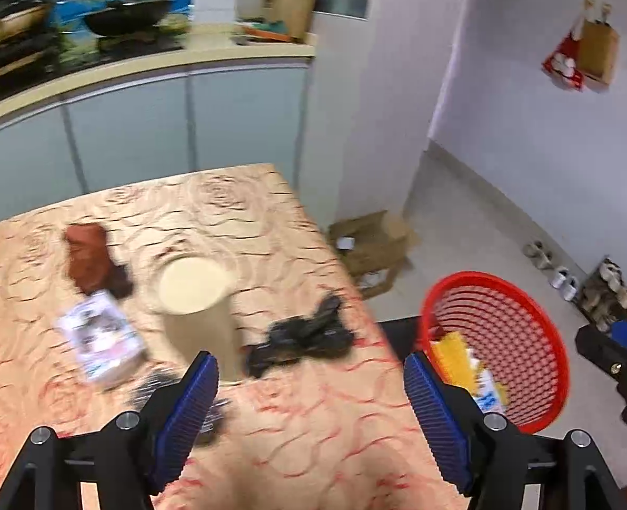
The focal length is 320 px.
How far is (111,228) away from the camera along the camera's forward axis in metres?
0.33

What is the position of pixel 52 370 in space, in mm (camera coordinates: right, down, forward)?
(-226, 96, 200)

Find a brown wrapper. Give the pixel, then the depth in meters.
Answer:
(91, 263), 0.215 meters

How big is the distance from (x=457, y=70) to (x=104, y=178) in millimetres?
2167

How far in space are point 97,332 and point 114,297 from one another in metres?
0.06

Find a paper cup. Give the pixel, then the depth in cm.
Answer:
(198, 312), 17.6 cm

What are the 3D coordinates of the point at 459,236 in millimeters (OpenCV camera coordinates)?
(760, -105, 1568)

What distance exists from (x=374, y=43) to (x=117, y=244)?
727mm

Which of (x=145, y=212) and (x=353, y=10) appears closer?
(x=145, y=212)

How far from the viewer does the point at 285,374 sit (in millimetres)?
241

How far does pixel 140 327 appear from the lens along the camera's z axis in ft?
0.82

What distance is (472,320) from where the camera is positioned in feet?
1.32

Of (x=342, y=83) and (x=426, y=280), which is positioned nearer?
(x=342, y=83)

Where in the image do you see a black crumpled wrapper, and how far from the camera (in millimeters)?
(304, 340), 230 millimeters

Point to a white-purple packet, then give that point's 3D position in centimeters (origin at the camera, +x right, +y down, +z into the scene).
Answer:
[101,337], at (-16.4, 6.2, 20.6)

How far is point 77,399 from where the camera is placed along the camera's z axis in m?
0.19

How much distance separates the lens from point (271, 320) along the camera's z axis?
276 mm

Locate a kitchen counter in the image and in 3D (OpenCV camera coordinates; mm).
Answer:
(98, 79), at (-557, -474, 622)

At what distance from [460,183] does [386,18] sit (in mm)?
1614

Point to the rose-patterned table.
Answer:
(309, 504)

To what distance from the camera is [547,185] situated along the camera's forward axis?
1.52m

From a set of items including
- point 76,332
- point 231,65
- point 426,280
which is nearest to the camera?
point 76,332

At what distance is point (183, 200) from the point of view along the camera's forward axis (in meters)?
0.38
